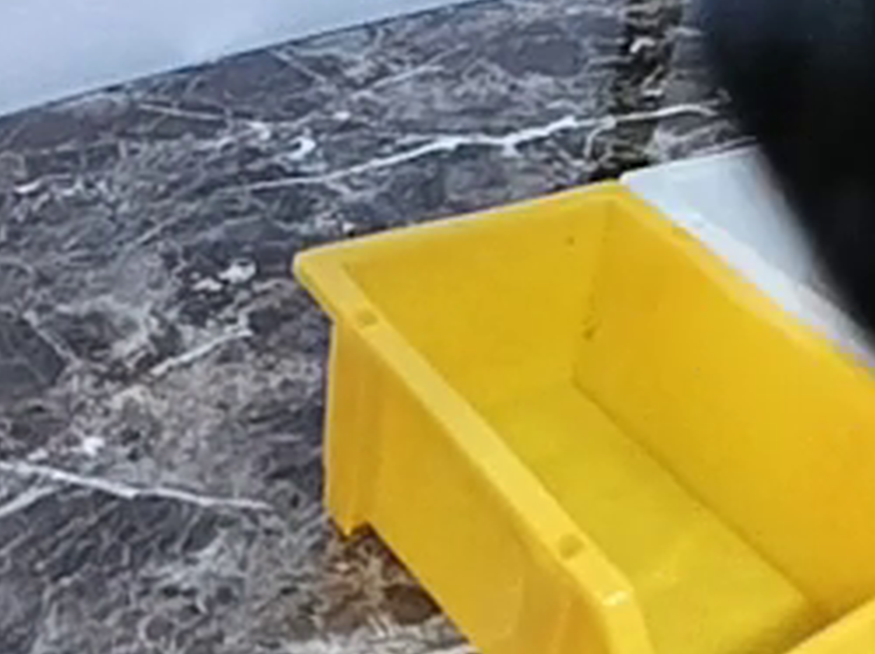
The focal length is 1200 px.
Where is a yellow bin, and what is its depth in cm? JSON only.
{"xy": [670, 505], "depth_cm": 38.1}
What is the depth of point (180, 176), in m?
0.490
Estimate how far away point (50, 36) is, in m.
0.541
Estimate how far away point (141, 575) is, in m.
0.316
